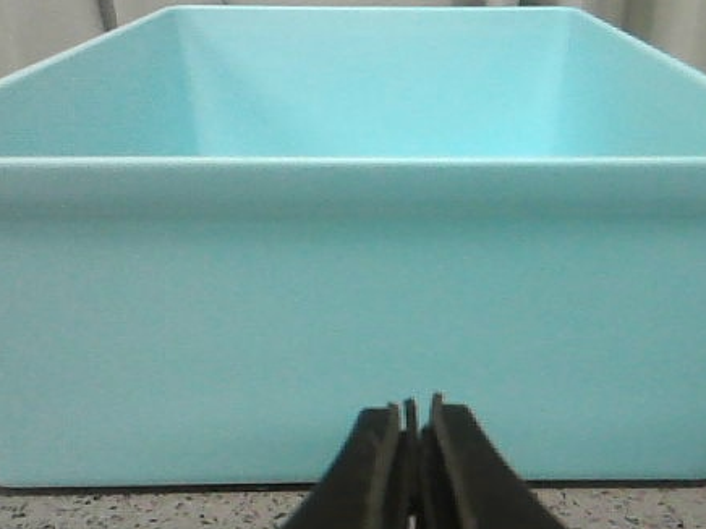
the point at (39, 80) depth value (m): 0.298
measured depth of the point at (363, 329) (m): 0.206
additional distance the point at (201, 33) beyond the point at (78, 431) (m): 0.252
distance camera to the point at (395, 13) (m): 0.468
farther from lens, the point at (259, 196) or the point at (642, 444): point at (642, 444)
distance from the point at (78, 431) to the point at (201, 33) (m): 0.311
